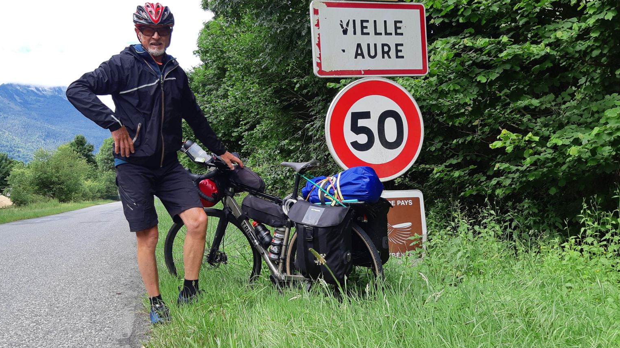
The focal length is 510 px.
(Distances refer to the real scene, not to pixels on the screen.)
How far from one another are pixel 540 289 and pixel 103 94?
2.99 metres

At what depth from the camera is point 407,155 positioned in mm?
3657

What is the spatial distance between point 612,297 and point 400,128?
5.57ft

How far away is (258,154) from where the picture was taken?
48.3 ft

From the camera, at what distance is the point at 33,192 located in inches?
2291

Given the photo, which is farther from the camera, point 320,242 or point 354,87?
point 354,87

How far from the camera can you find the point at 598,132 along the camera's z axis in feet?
13.3

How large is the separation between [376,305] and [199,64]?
3421 centimetres

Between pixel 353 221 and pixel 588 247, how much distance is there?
195 cm

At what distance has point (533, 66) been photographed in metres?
5.26

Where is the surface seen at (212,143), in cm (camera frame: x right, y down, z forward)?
(-75, -23, 395)

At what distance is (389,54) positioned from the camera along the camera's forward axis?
3619mm

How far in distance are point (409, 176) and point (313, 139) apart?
3.26 metres

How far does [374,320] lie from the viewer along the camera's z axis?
93.3 inches

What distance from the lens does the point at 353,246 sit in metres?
3.22

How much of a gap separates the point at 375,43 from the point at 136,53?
163 cm

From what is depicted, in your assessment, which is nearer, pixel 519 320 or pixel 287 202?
pixel 519 320

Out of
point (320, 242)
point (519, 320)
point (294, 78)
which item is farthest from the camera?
point (294, 78)

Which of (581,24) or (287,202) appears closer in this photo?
(287,202)

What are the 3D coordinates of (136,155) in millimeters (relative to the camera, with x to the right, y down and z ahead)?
(-1127, -120, 3305)

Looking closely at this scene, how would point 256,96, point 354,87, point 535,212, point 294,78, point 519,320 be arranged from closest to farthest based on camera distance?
point 519,320 < point 354,87 < point 535,212 < point 294,78 < point 256,96

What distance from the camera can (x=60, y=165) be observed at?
62626mm

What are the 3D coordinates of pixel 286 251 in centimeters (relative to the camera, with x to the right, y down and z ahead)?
(-17, 56, 363)
